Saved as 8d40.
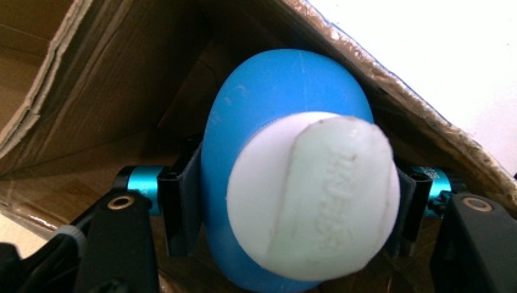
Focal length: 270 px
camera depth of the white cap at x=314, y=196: 5.9 centimeters.
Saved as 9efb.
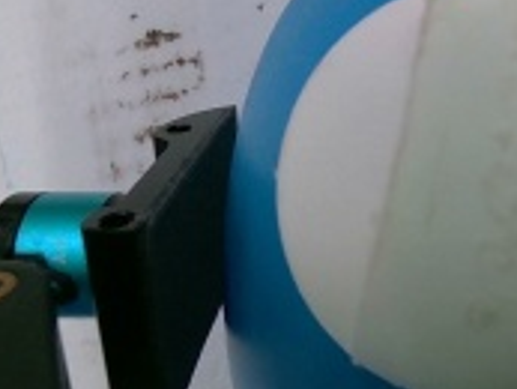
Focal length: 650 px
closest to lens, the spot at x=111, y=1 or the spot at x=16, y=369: The spot at x=16, y=369.
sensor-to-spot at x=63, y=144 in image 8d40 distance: 11.0 centimeters.
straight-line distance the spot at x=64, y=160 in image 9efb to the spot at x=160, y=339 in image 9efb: 18.1 centimeters.
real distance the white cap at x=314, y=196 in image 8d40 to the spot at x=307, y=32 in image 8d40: 5.2 centimeters.
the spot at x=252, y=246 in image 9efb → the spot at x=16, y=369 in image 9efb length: 3.5 centimeters.
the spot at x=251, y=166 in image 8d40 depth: 6.3 centimeters.
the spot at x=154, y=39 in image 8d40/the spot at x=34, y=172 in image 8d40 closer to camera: The spot at x=34, y=172 in image 8d40.
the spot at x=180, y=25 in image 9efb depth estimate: 24.7 centimeters.
